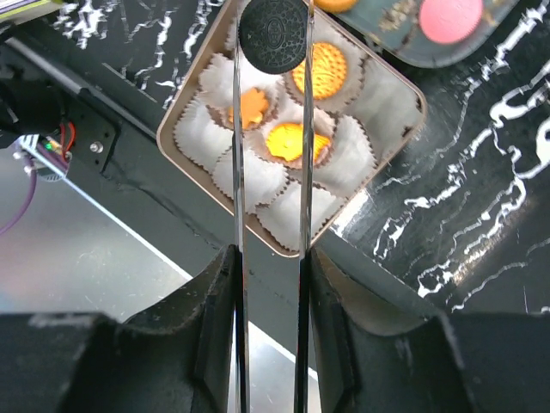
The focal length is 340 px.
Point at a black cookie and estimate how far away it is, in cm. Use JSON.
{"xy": [272, 36], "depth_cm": 12.6}
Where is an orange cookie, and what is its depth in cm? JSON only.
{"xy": [320, 70], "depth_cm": 29.9}
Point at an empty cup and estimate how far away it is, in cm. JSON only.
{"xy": [258, 176], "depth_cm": 34.8}
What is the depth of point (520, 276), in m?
0.313
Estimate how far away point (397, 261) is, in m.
0.346
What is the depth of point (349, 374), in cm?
7.0
